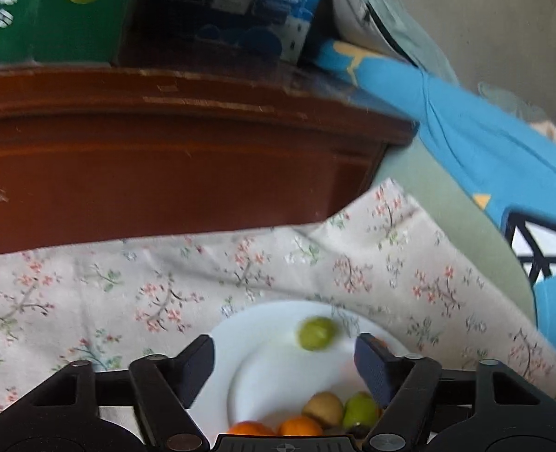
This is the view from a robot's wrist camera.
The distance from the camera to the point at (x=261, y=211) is 14.0 inches.
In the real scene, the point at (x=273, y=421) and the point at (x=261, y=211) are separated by 8.2 inches, point to point.
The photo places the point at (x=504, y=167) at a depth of 10.8 inches.
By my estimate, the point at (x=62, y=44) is 6.5 inches from the camera.
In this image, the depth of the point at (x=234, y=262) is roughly 13.1 inches.
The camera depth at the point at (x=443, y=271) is 12.4 inches.
